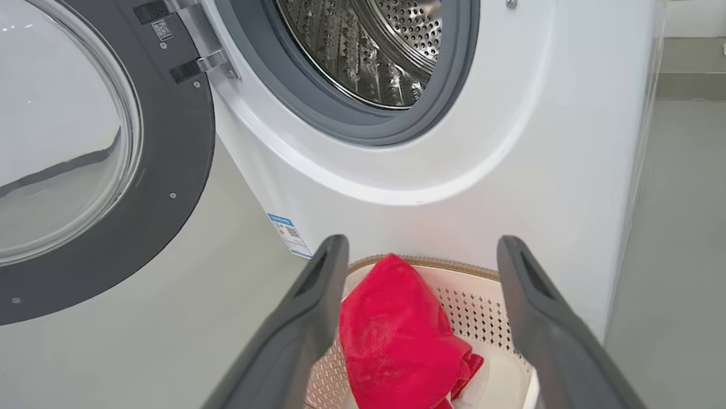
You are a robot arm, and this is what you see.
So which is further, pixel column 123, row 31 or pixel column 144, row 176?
pixel column 144, row 176
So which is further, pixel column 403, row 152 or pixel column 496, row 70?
pixel column 403, row 152
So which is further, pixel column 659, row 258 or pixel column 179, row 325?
pixel column 179, row 325
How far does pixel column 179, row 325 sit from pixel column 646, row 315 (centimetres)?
79 centimetres
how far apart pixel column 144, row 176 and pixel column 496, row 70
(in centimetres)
44 centimetres
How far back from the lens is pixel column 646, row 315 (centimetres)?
48 centimetres
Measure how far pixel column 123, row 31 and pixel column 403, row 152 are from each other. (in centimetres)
34 centimetres
